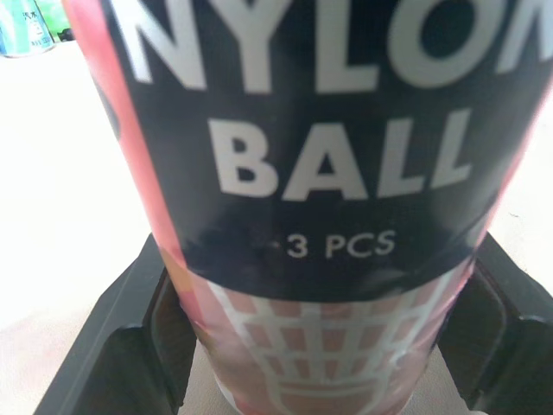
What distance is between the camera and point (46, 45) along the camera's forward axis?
44.7 cm

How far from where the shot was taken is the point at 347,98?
39 mm

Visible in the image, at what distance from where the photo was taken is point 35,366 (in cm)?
8.9

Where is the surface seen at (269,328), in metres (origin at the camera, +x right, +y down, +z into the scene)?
(-0.001, 0.019, 0.055)

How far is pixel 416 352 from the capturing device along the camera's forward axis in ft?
0.206

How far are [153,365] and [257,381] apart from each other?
0.019 metres

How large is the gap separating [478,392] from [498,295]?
0.065 ft

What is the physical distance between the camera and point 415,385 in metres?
0.071

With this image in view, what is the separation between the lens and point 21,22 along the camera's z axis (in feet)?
1.361

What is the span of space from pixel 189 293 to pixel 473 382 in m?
0.055

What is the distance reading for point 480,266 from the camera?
6.2cm

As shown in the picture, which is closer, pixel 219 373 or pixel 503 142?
pixel 503 142

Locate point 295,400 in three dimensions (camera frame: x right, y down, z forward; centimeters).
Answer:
(0.3, 3.6, 6.4)

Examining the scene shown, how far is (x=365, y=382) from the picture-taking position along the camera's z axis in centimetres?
6.1

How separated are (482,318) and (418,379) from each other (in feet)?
0.068

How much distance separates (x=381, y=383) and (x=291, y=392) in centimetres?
1.7

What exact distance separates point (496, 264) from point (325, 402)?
4.1 centimetres

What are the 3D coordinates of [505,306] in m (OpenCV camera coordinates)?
(0.038, 0.017, 0.057)

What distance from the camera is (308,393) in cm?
6.2
